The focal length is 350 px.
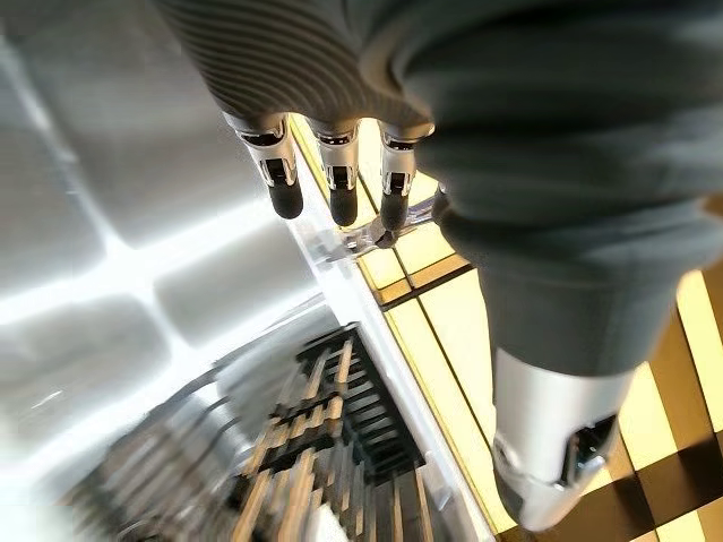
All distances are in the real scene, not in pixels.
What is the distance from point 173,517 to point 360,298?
298mm

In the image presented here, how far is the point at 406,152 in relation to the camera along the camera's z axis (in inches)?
5.79

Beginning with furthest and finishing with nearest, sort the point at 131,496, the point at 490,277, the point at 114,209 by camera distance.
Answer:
the point at 114,209 → the point at 131,496 → the point at 490,277

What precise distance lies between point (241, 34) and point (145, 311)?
1.392ft

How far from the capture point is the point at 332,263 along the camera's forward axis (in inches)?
17.61

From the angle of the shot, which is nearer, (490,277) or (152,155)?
(490,277)

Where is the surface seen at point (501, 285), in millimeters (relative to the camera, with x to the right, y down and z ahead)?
(25, 3, 62)

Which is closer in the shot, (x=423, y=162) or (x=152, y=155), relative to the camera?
(x=423, y=162)

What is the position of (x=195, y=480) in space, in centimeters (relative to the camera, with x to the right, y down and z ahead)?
(-18.0, 22.7, 37.6)

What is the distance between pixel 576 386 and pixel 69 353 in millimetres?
423

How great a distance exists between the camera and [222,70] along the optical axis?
0.084 metres

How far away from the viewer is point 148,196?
1.401 ft

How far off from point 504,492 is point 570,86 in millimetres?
86

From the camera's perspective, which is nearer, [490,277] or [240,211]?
[490,277]

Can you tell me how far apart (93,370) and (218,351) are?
0.419ft

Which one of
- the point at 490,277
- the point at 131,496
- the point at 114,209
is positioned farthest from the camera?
the point at 114,209

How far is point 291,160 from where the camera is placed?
0.495 feet

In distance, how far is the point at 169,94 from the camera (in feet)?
1.384

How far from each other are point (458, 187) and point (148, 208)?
45.6cm

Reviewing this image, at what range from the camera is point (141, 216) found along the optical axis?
42.7 cm

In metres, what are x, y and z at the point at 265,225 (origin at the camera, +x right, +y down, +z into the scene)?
(-0.119, -0.055, 0.444)

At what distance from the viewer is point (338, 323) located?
45.6cm

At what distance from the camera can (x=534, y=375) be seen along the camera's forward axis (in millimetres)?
63
